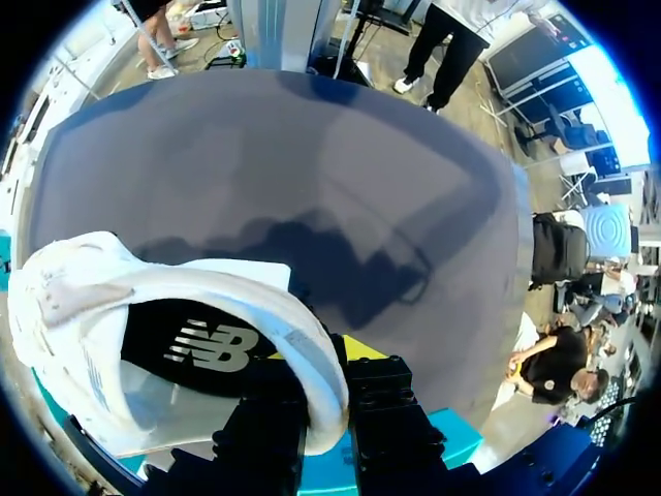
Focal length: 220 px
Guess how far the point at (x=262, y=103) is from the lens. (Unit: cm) 28.4 centimetres
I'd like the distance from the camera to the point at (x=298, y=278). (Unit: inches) 11.7 inches
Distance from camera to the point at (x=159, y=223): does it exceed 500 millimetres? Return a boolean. false
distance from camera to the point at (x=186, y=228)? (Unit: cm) 26.7 centimetres
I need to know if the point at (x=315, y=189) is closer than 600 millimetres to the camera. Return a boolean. true
